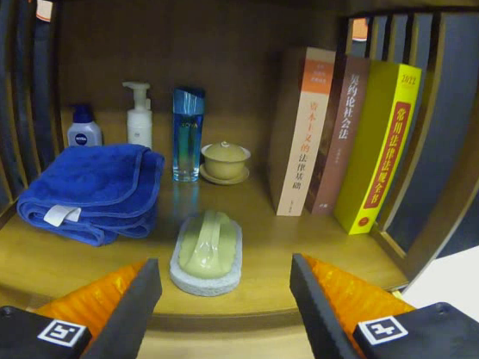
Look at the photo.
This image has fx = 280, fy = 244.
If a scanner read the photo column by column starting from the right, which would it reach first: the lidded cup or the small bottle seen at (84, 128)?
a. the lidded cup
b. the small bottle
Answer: a
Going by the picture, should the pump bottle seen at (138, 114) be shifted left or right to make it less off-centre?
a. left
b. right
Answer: b
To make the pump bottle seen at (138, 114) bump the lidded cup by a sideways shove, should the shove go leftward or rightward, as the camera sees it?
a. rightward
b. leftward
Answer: a
